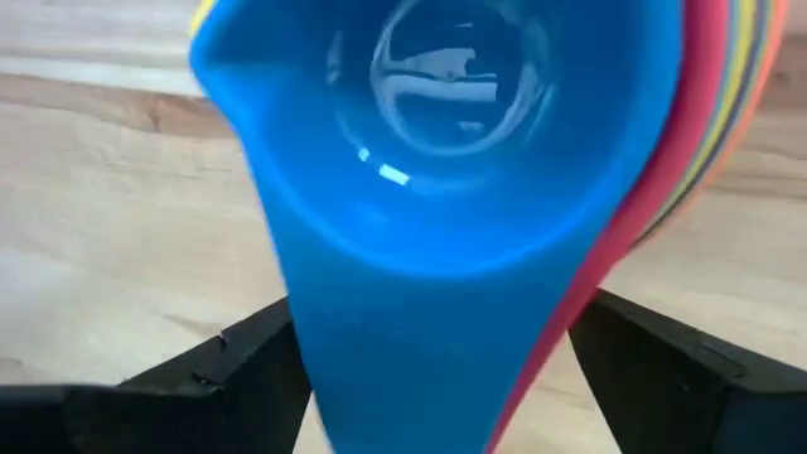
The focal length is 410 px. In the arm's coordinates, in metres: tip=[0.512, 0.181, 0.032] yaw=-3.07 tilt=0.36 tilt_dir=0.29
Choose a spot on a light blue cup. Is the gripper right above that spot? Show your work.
Light blue cup: pixel (421, 269)
Spot straight below the gripper: (450, 298)
Offset right in the picture ~ 0.004 m
Offset up in the picture ~ 0.032 m
Picture right, in the arm's axes = (cos(yaw), sin(yaw)) = (cos(-3.07), sin(-3.07)) = (-0.997, -0.072)
Picture up, in the arm's axes = (-sin(yaw), cos(yaw)) = (0.072, -0.997)
Move = offset right * picture right + offset up * picture up = 0.004 * (-0.997, -0.072) + 0.032 * (0.072, -0.997) = (-0.002, -0.032) m
Target = tip + move = (0.512, 0.181) + (-0.002, -0.032) = (0.510, 0.149) m
Distance to move = sqrt((-0.002)**2 + (-0.032)**2) = 0.032 m
Lined up (within 0.02 m)? 0.032 >= 0.02, so no
